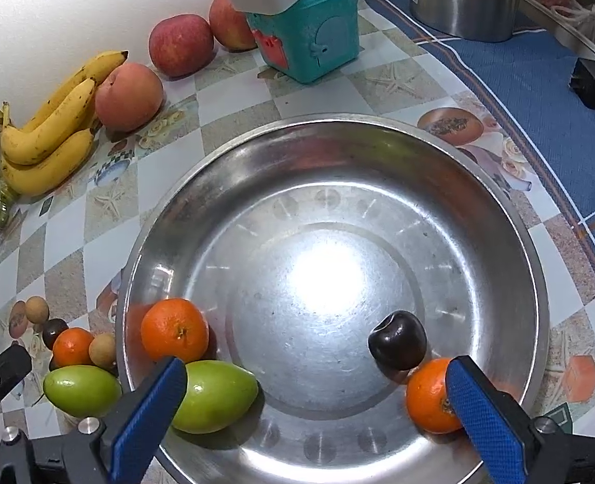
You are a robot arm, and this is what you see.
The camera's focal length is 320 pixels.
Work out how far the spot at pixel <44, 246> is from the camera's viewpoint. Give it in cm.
Close to 25.4 centimeters.
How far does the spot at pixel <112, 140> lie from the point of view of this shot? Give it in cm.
I'd estimate 29.3 centimeters.
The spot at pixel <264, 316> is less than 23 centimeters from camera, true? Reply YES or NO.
YES
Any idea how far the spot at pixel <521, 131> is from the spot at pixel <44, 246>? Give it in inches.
They're about 17.6 inches apart.
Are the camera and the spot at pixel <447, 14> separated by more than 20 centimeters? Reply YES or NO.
YES
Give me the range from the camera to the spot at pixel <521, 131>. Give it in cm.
19.2 centimeters, roughly.
